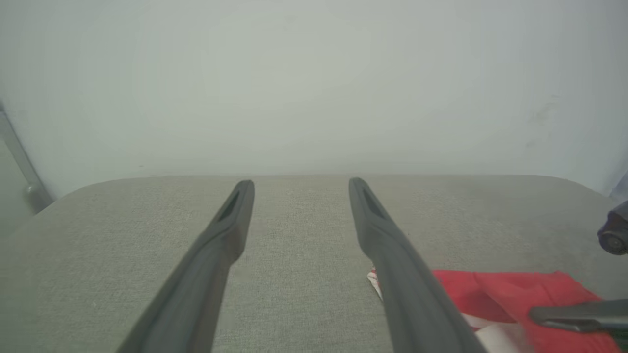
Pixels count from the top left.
distance from camera to the spot at pixel column 385, row 133 in m? Return JSON.
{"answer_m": 0.647}
Estimate depth: the spot at pixel column 271, row 101. Report lengths in m. Return JSON.
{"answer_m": 0.579}
How far away does the spot at pixel column 207, row 25 sit from the point where this was shot in m? Return JSON.
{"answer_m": 0.494}
Which is nearer to us in this shot, the spot at pixel column 312, row 213 or the spot at pixel column 149, row 156? Return JSON.
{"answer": "spot at pixel column 312, row 213"}
Can you see whether the spot at pixel column 333, row 73 or the spot at pixel column 522, row 147 is farther from the camera? Return JSON.
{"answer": "spot at pixel column 522, row 147"}
I'm wondering how far the spot at pixel column 522, row 147 is from the spot at pixel column 385, row 133. Report lengths in m. Return JSON.
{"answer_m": 0.455}
